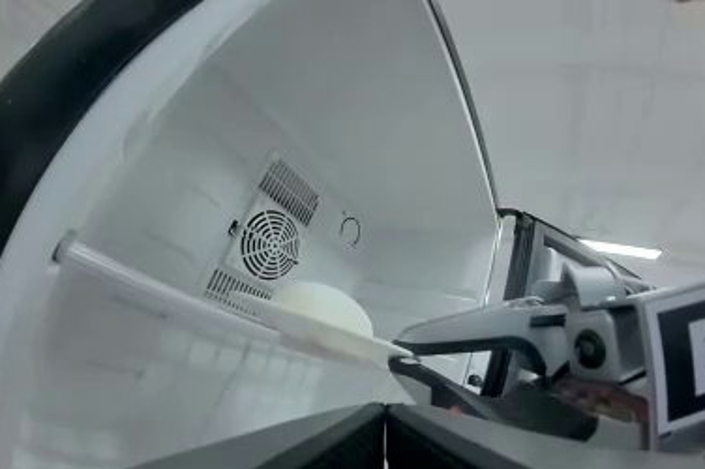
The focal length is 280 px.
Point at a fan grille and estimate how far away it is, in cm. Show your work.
Location: (269, 235)
Edge pixels: (270, 211), (270, 280)
Apparent size = 280 - 211 = 69 px
Actual size ~ 7.9 cm
Depth = focal length * actual size / apparent size = 280 * 7.9 / 69 = 32.1 cm
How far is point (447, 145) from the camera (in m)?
0.274
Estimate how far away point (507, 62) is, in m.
2.101
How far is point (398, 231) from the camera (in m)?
0.450
